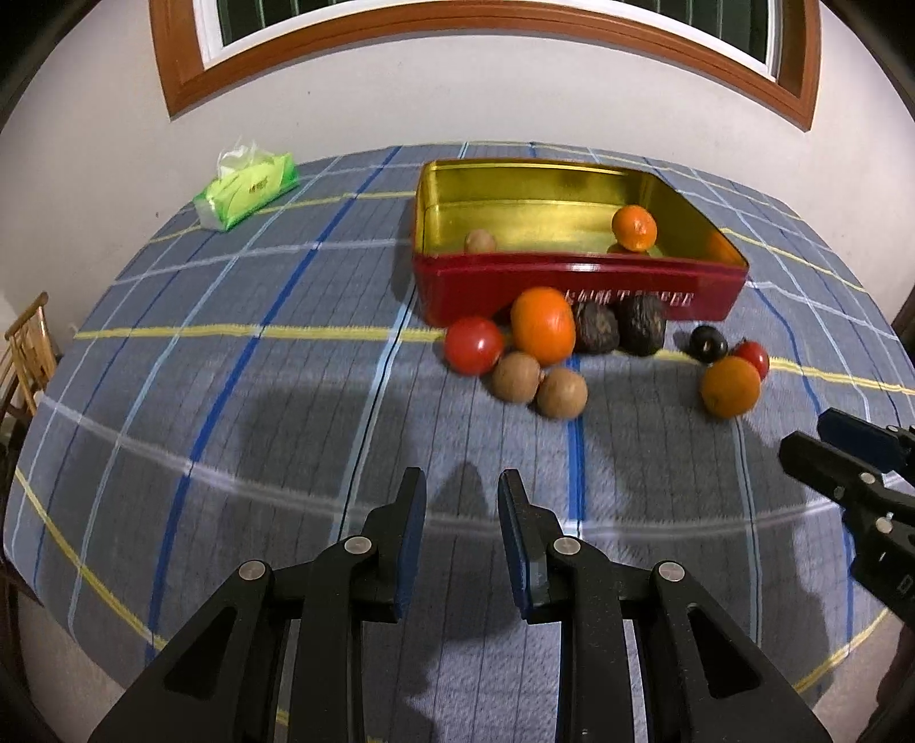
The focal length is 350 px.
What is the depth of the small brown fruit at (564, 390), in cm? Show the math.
Real span ~ 2.4 cm
Opposite edges: (553, 418), (572, 371)
Span in the image = sqrt((572 - 553)**2 + (418 - 371)**2) = 51 px
Depth = focal length * real span / span in the image = 350 * 2.4 / 51 = 16.5 cm
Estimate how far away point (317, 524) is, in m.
0.144
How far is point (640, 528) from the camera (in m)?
0.135
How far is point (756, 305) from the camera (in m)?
0.224
